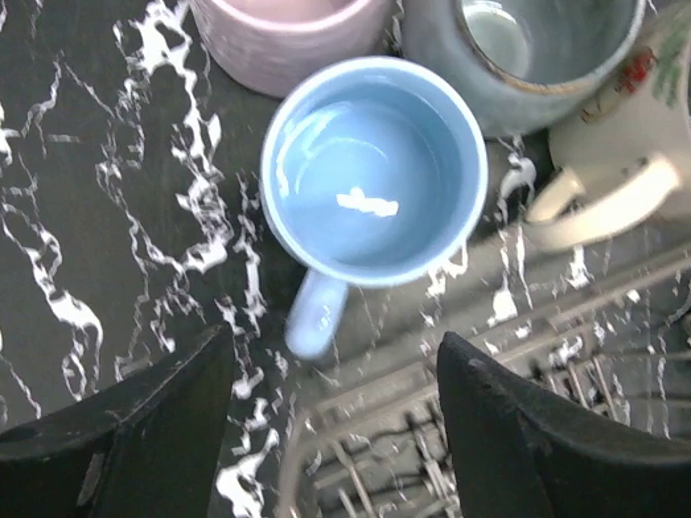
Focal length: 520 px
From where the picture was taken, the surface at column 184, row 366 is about 107 mm away.
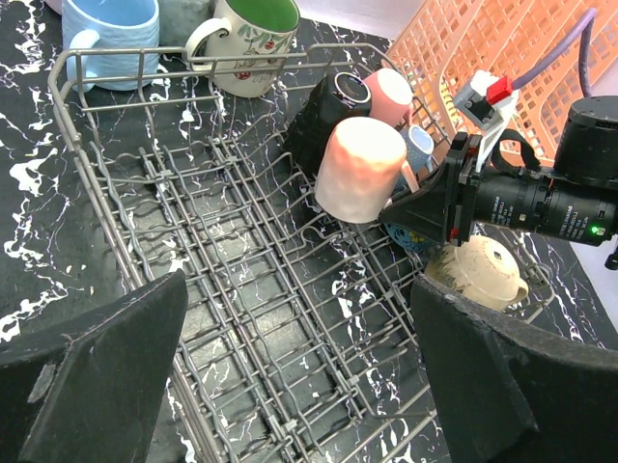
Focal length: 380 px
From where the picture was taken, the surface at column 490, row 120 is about 311 mm away.
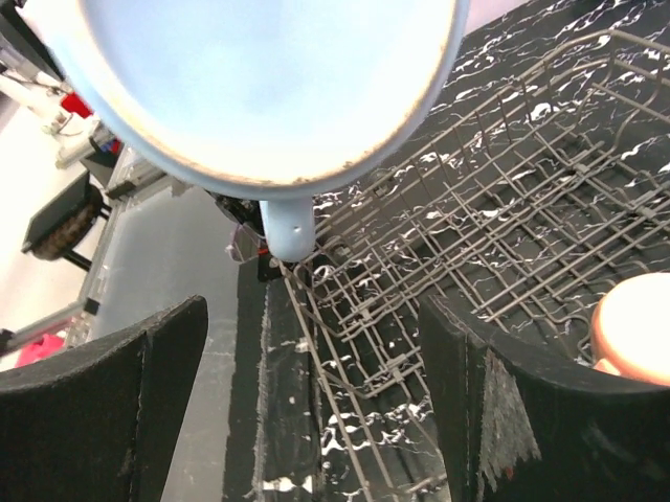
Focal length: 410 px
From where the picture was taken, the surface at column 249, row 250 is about 681 mm away.
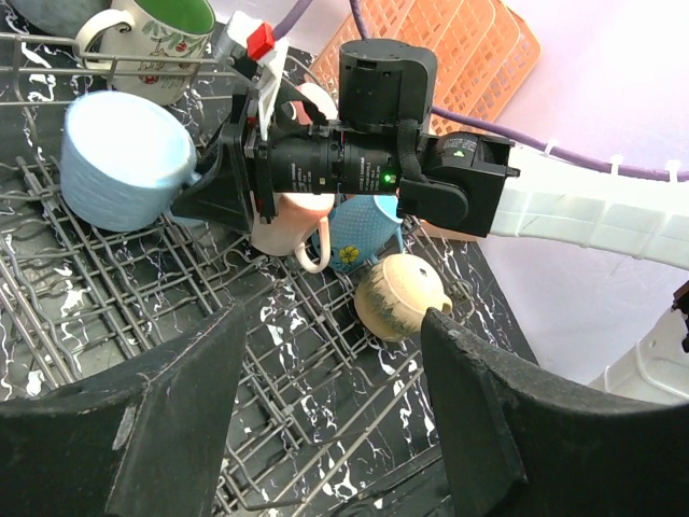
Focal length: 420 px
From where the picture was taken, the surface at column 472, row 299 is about 736 mm away.
